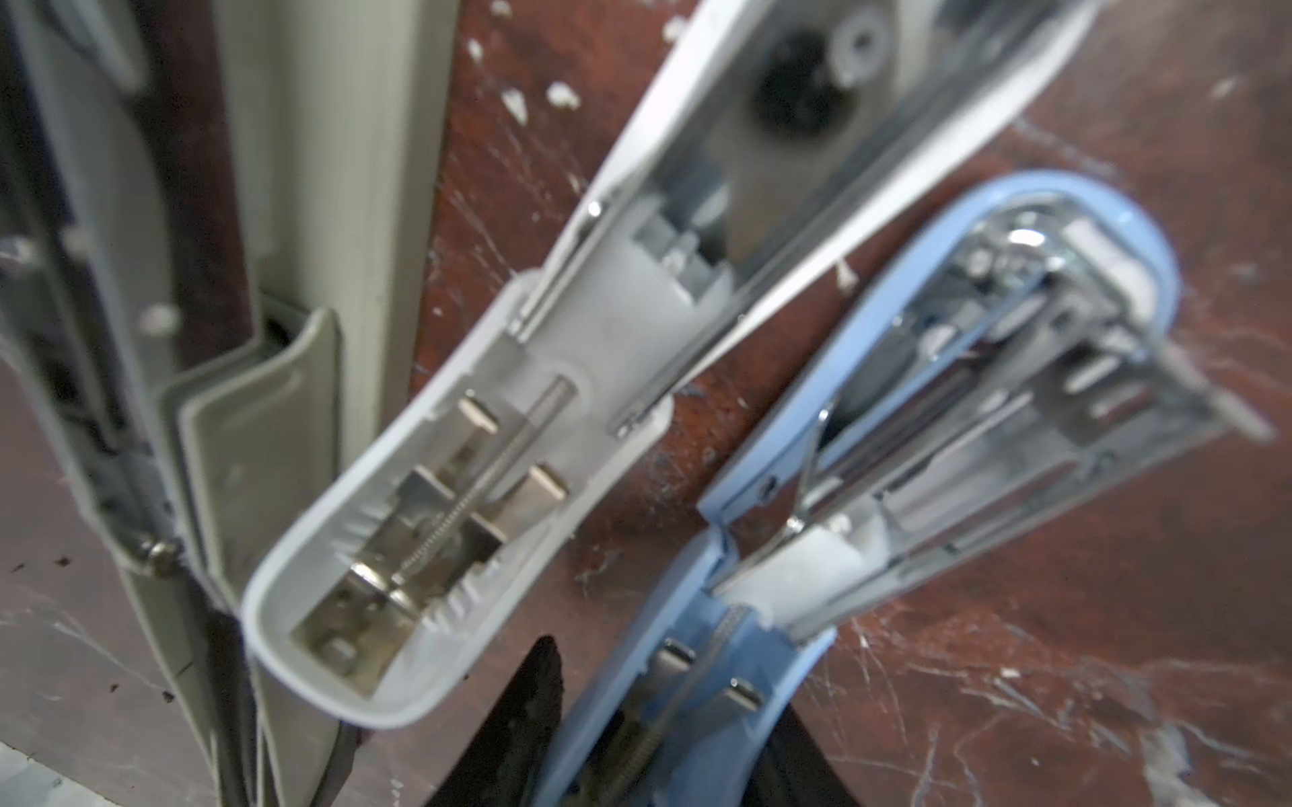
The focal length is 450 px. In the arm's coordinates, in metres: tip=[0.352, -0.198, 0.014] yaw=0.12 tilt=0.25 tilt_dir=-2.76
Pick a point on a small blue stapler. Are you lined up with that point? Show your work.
Small blue stapler: pixel (734, 698)
Going straight down, the gripper lands at: (646, 636)
Error right in the image ≈ 0.018 m
Error up in the image ≈ 0.023 m (as if seen from straight overhead; perspective puts the point's pixel below the landing spot)
Image right, in the arm's axes = (cos(yaw), sin(yaw)) = (cos(0.12), sin(0.12)) = (0.993, 0.120)
Image up, in the arm's axes = (-sin(yaw), cos(yaw)) = (-0.120, 0.993)
Move = error right × image right + error up × image up = 0.018 × (0.993, 0.120) + 0.023 × (-0.120, 0.993) = (0.015, 0.025) m
New position = tip + move = (0.352, -0.198) + (0.015, 0.025) = (0.367, -0.173) m
Length of the move = √(0.015² + 0.025²) = 0.029 m
Lined up (within 0.02 m)? 0.029 ≥ 0.02, so no
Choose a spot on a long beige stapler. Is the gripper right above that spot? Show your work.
Long beige stapler: pixel (335, 209)
Going straight down, the gripper lands at: (646, 636)
Error right in the image ≈ -0.036 m
Error up in the image ≈ 0.082 m
Image right, in the arm's axes = (cos(yaw), sin(yaw)) = (cos(0.12), sin(0.12)) = (0.993, 0.120)
Image up, in the arm's axes = (-sin(yaw), cos(yaw)) = (-0.120, 0.993)
Move = error right × image right + error up × image up = -0.036 × (0.993, 0.120) + 0.082 × (-0.120, 0.993) = (-0.046, 0.077) m
New position = tip + move = (0.352, -0.198) + (-0.046, 0.077) = (0.306, -0.121) m
Length of the move = √((-0.046)² + 0.077²) = 0.090 m
Lined up (within 0.02 m)? 0.090 ≥ 0.02, so no
